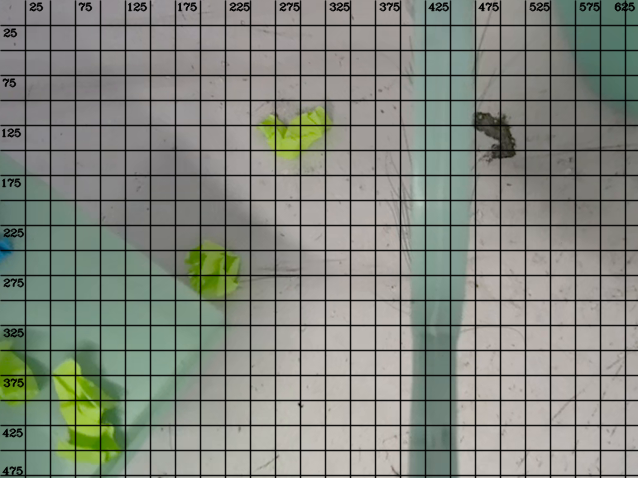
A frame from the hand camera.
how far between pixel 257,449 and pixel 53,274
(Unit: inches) 4.9
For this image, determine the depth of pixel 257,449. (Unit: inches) 11.9
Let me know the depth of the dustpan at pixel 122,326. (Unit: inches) 10.4
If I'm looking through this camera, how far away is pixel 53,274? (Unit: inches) 10.5
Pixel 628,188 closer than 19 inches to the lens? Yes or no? Yes
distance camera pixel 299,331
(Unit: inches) 12.2
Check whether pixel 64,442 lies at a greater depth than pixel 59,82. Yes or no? No
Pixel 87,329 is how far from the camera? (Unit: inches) 10.5
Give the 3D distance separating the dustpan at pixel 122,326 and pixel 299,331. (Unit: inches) 3.4
